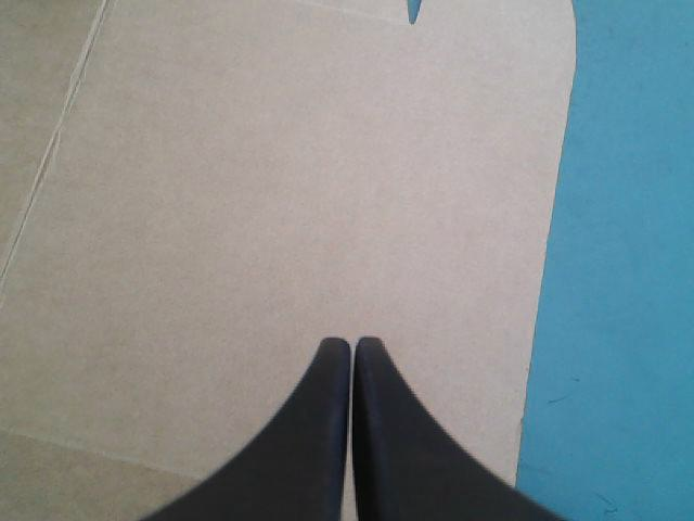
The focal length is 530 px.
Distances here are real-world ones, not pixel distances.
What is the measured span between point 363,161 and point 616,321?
164mm

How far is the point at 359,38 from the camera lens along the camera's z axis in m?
0.33

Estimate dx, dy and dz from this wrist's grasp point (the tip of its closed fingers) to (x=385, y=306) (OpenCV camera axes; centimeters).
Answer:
(2.0, 0.7, 16.8)

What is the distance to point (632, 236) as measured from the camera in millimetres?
305

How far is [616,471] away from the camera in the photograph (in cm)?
27.6

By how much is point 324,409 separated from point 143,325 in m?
0.22

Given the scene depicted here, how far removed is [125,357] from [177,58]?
0.571ft

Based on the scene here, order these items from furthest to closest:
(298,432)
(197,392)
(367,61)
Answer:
(367,61) > (197,392) > (298,432)

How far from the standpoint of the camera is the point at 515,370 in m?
0.28

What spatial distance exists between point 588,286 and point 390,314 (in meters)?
0.11

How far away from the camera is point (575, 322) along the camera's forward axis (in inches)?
11.51

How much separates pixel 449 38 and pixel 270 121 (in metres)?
0.12

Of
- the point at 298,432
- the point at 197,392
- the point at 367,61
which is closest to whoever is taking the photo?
the point at 298,432

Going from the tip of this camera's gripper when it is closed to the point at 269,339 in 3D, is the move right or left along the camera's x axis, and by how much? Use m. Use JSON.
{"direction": "left", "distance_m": 0.042}

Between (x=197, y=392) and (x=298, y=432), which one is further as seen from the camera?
(x=197, y=392)

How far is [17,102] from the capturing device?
1.014ft

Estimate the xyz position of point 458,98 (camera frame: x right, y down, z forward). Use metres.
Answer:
(0.067, -0.082, 0.320)

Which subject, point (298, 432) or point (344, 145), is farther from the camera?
point (344, 145)

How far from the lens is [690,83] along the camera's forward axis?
32.8cm

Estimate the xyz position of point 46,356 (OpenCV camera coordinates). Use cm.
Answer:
(-15.3, 6.2, 27.7)

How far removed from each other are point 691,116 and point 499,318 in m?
0.17

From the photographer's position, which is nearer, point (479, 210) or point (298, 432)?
point (298, 432)

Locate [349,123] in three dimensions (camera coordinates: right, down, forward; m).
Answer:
(0.002, -0.066, 0.315)

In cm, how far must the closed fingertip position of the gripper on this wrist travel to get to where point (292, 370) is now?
16.5

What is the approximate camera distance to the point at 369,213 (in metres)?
0.30

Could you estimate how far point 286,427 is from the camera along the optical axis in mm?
82

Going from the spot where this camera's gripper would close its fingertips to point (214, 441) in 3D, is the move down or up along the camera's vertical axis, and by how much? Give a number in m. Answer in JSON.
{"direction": "down", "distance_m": 0.071}
